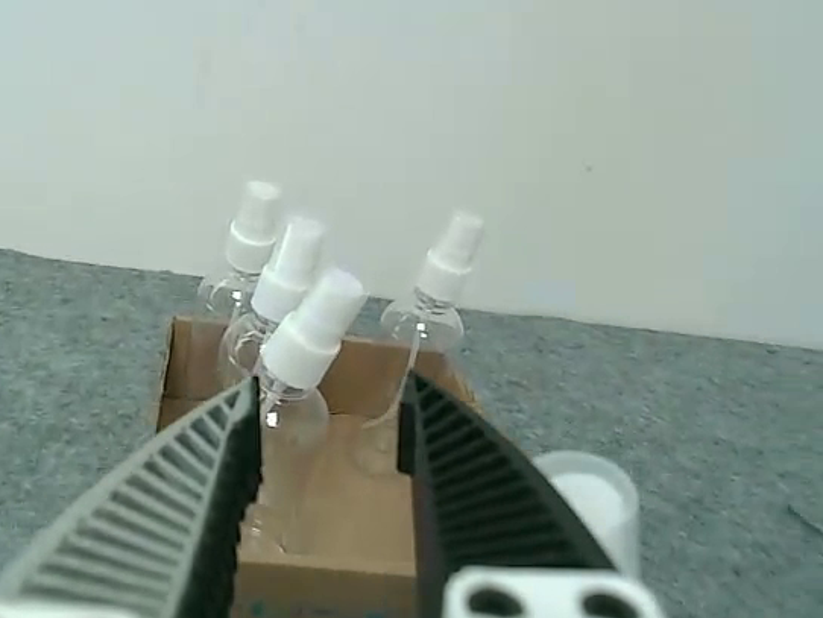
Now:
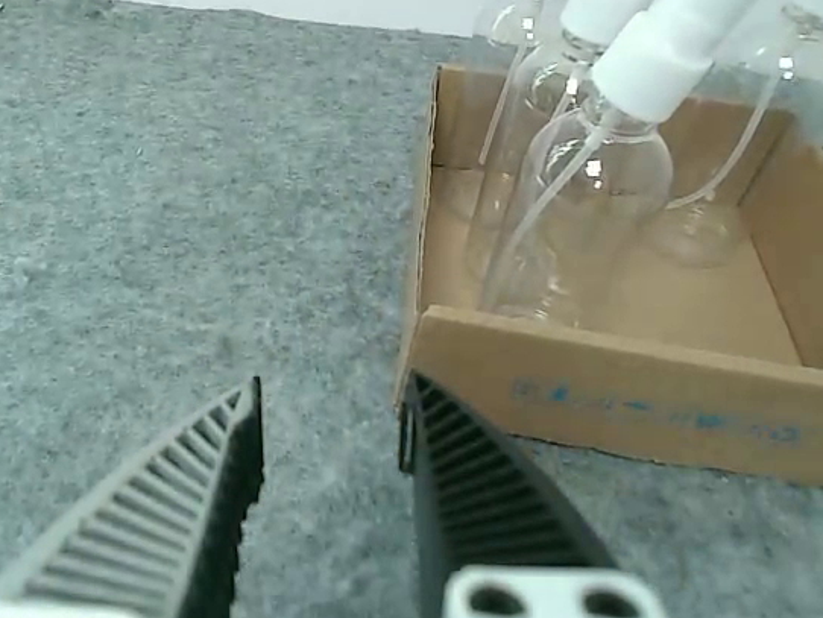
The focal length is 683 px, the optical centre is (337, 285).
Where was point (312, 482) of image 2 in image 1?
out of view
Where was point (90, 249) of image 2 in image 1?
out of view
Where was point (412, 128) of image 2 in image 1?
[156, 362]
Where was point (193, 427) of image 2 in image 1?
on the gripper
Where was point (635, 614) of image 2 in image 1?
on the gripper
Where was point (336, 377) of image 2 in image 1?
hidden
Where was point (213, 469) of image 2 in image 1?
on the gripper
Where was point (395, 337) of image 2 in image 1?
hidden
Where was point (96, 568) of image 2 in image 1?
on the gripper
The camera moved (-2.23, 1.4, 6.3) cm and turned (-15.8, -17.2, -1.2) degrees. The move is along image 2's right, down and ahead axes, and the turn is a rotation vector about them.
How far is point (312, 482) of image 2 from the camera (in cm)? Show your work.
Match in image 1: out of view, so can't triangulate
Depth ≈ 24.2 cm
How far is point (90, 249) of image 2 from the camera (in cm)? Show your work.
Match in image 1: out of view, so can't triangulate
Depth ≈ 32.3 cm
